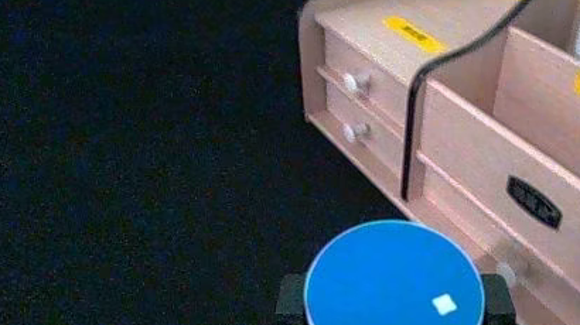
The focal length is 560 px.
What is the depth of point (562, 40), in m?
0.342
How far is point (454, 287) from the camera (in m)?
0.143
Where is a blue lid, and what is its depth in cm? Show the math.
Pixel: (393, 293)
Edge pixels: (304, 298), (483, 298)
Size in pixels = 483 - 304 = 179 px
Real size ≈ 4.5 cm
Depth = focal length * real size / size in pixels = 560 * 4.5 / 179 = 14.1 cm
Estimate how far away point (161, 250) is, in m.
0.309
